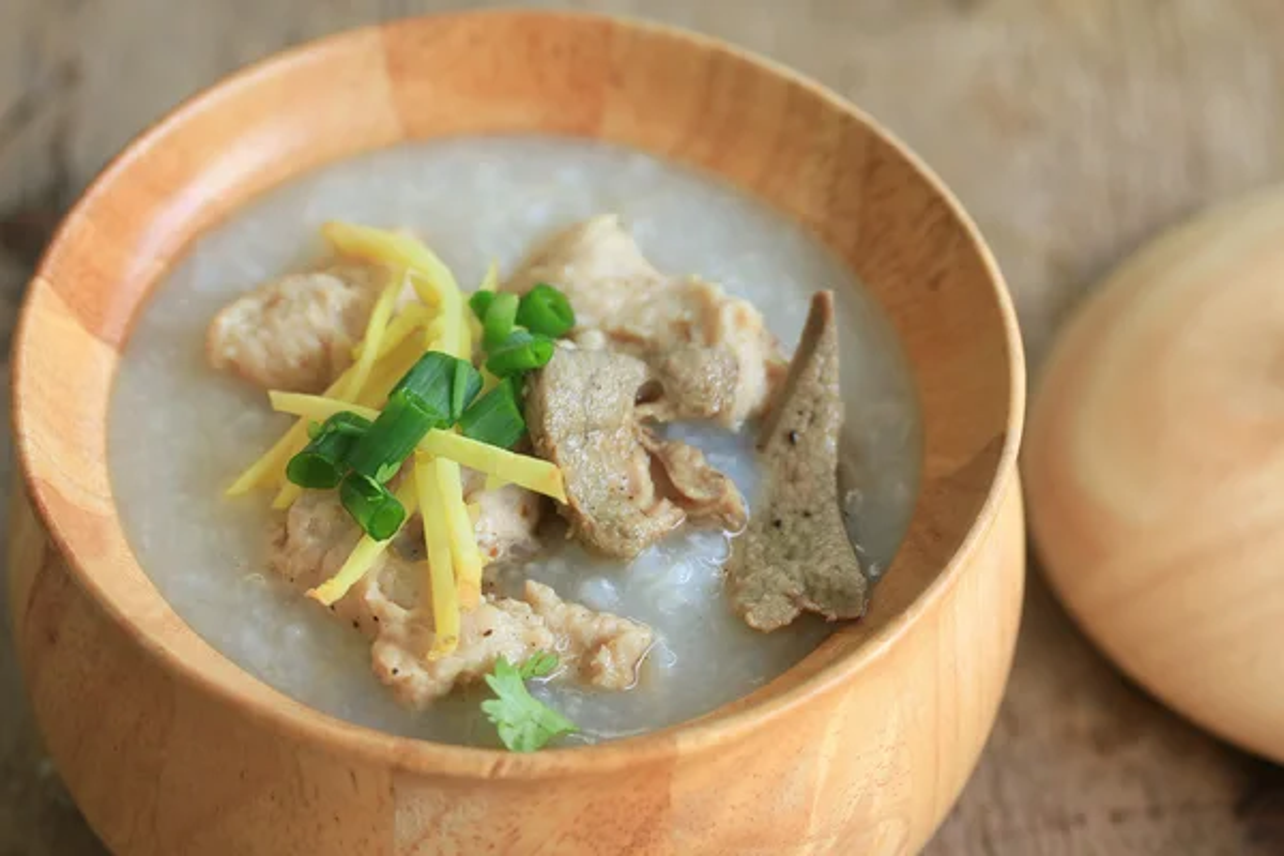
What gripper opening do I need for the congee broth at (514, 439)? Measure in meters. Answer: Roughly 0.116 m.
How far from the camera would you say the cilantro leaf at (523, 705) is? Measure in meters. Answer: 0.282 m.
